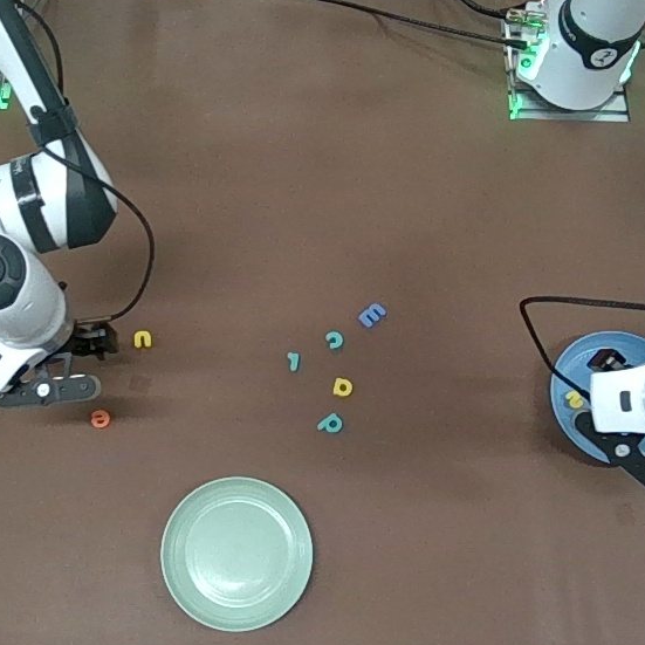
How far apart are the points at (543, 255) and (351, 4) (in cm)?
55.0
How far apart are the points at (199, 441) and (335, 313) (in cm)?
28.1
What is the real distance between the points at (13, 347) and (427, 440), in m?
0.585
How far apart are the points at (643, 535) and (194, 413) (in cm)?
63.8
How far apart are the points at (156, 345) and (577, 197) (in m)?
0.703
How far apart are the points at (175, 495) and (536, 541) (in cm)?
49.5
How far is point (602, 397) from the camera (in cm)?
79.6
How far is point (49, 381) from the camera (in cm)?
87.4
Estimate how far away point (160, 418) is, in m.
1.093
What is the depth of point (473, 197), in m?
1.209
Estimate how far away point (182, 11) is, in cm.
131.3
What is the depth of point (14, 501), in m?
1.049
